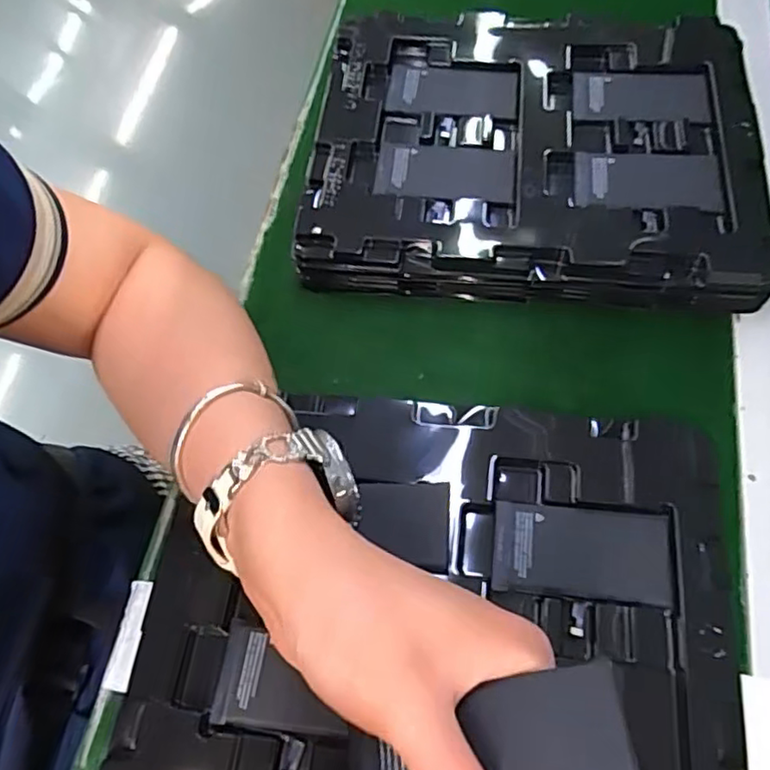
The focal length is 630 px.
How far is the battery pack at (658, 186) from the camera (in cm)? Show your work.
Endpoints: (574, 181), (721, 185)
True span ≈ 9.0 cm
Span in pixels = √((721 - 574)² + (185 - 181)²) = 147 px
Depth = focal length × true span / span in pixels = 630 × 9.0 / 147 = 38.6 cm
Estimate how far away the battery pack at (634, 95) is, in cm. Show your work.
Endpoints: (572, 96), (710, 99)
True span ≈ 9.1 cm
Span in pixels = √((710 - 572)² + (99 - 96)²) = 138 px
Depth = focal length × true span / span in pixels = 630 × 9.1 / 138 = 41.5 cm
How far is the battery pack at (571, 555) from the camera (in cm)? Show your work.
Endpoints: (493, 545), (673, 562)
True span ≈ 9.0 cm
Span in pixels = √((673 - 493)² + (562 - 545)²) = 181 px
Depth = focal length × true span / span in pixels = 630 × 9.0 / 181 = 31.3 cm
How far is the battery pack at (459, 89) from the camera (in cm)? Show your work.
Endpoints: (387, 89), (517, 95)
True span ≈ 8.8 cm
Span in pixels = √((517 - 387)² + (95 - 89)²) = 130 px
Depth = focal length × true span / span in pixels = 630 × 8.8 / 130 = 42.6 cm
